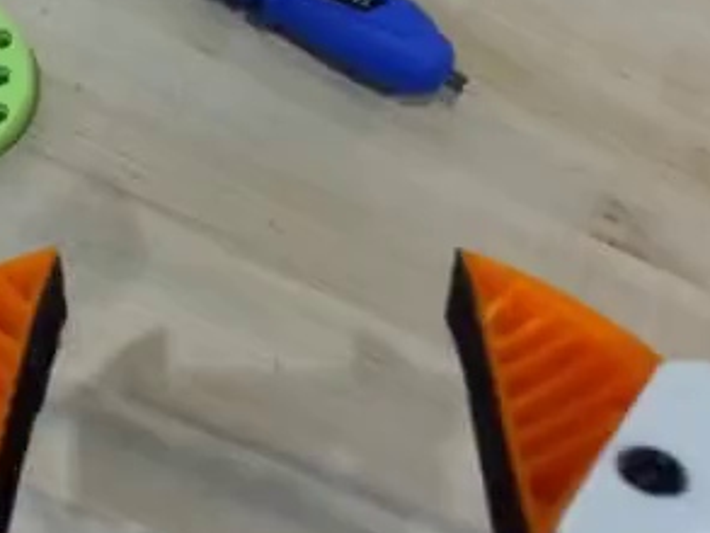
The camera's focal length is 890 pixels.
The camera sees the point at (x=275, y=524) at a depth of 44.7 centimeters.
The distance between the lens and the point at (x=544, y=211) is 49.4 centimeters.
The distance separating the point at (x=614, y=175) and the point at (x=112, y=187) is roughly 27.2 centimeters.
Measured from the camera, the closer of the point at (x=614, y=175) and the point at (x=112, y=187) is the point at (x=112, y=187).
Measured from the camera, the point at (x=367, y=493) is 45.9 centimeters away.
The distance between the lens and the point at (x=267, y=190) is 45.6 centimeters.
In the real scene, the point at (x=367, y=493) and the point at (x=544, y=211) are separated by 17.6 centimeters, point to point.
The depth at the point at (x=250, y=173) is 45.5 centimeters.
